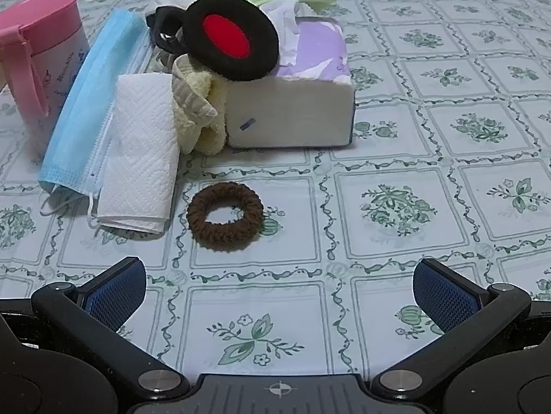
Viewing this photo on a small screen that starts at the top and scrolls down, which of the brown hair scrunchie or the pink cup comes into view first?

The pink cup.

Taking the top-left corner as the origin, which would have the minimum y pixel coordinate, the pink cup or the brown hair scrunchie?

The pink cup.

If the arm on the image's right takes whichever of the two is further right, which does it take, the pink cup or the brown hair scrunchie?

The brown hair scrunchie.

Keeping the brown hair scrunchie visible while masking the pink cup, from which side of the image should a card slide in: left or right?

Left.

